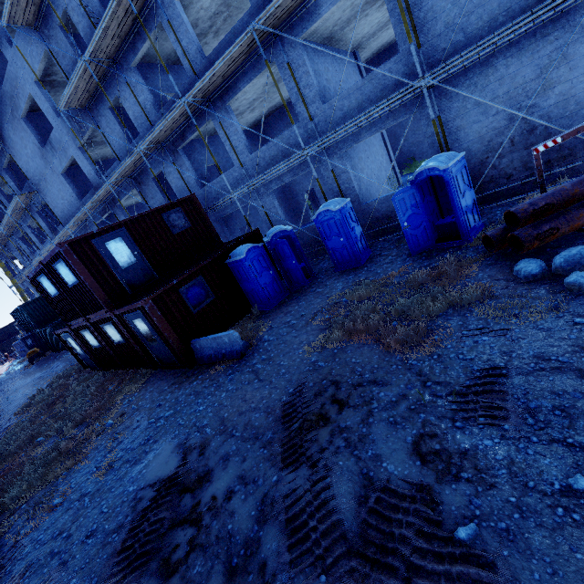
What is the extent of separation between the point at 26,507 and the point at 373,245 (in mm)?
12698

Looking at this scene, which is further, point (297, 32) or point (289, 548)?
point (297, 32)

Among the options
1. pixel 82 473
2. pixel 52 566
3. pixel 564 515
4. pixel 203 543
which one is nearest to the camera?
pixel 564 515

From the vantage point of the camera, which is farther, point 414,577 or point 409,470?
point 409,470

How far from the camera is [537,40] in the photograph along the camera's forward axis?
7.75 meters

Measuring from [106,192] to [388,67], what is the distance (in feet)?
57.2

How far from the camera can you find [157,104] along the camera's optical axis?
15.2 m

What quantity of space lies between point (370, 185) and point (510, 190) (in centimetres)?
622

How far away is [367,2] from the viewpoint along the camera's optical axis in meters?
11.4

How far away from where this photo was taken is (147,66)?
15164mm

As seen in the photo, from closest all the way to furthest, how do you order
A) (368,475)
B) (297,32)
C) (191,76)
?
(368,475) < (297,32) < (191,76)

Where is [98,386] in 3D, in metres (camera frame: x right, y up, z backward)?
(-7.45, -3.63, -11.22)

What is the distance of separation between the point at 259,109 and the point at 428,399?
1859cm

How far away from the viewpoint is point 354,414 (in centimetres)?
464

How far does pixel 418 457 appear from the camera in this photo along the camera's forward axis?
3.62 m

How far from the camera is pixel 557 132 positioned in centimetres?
845

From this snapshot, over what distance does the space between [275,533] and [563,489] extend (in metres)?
3.15

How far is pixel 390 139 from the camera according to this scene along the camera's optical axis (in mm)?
20953

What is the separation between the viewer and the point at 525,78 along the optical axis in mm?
8203

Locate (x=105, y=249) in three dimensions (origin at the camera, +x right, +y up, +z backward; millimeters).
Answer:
(-6525, 1484, -10211)

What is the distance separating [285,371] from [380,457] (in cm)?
311

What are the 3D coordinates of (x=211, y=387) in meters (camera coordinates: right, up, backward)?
(-2.11, -2.49, -7.62)

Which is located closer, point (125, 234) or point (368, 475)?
point (368, 475)
